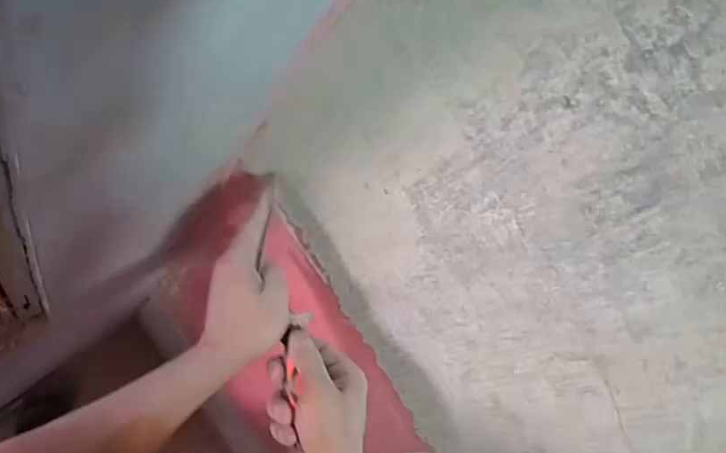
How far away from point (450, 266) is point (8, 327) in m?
0.566

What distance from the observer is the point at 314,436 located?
41.4 cm

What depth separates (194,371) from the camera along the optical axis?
0.415m

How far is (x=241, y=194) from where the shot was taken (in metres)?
0.666

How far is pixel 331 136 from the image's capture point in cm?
46.7

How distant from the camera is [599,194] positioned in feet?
1.047

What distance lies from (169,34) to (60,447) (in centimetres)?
29.1

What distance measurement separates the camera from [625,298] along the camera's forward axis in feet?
1.094

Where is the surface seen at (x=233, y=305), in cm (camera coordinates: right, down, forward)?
(-10.9, 6.6, 44.7)

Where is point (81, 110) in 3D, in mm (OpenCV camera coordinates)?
(-152, -73, 276)

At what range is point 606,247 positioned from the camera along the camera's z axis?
330mm

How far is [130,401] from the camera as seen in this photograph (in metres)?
0.375

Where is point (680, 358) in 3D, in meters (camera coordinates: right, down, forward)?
(0.217, 0.070, 0.314)

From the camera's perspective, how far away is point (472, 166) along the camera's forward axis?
382 millimetres
